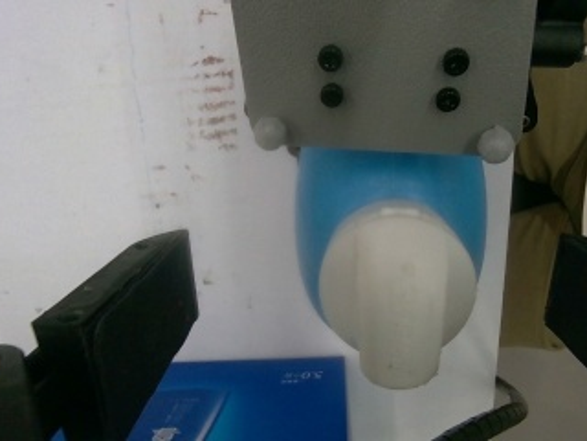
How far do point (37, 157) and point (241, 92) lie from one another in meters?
0.18

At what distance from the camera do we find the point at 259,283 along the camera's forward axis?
1.146 ft

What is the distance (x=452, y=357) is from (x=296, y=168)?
220mm

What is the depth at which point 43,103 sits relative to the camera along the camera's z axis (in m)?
0.33

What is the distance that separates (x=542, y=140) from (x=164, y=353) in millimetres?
448

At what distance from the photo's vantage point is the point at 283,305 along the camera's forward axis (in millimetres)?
352

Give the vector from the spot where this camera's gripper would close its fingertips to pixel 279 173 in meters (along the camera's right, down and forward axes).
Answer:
(-0.031, -0.046, 0.215)

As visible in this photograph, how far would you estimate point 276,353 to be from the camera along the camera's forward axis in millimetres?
362

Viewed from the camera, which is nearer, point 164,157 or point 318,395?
point 318,395

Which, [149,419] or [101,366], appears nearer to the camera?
[101,366]

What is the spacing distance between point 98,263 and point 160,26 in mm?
202

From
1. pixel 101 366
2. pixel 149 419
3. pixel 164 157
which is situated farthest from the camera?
pixel 164 157

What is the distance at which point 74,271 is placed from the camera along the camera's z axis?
0.36m

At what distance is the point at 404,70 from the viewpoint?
0.269 feet

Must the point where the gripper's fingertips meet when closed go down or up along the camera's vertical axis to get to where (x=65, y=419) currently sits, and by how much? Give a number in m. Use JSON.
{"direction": "down", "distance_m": 0.024}

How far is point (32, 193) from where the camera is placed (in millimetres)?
351

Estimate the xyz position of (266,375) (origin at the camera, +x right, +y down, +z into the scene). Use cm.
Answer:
(-2.2, 13.1, 33.9)

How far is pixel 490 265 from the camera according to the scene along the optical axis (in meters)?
0.33

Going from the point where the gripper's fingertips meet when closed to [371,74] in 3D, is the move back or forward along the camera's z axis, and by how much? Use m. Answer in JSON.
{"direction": "back", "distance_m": 0.028}

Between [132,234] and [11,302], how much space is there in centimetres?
13.1

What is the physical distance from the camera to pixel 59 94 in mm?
330

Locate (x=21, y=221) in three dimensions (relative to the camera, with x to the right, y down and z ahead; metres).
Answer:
(-0.229, 0.001, 0.357)

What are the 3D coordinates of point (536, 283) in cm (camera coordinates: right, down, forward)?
(27.4, 7.1, 42.3)

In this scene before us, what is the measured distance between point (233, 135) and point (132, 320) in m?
0.27

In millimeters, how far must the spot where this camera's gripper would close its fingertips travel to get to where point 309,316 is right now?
252

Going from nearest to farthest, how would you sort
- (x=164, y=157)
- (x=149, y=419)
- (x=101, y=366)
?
(x=101, y=366)
(x=149, y=419)
(x=164, y=157)

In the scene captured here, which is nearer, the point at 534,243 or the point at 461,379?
the point at 461,379
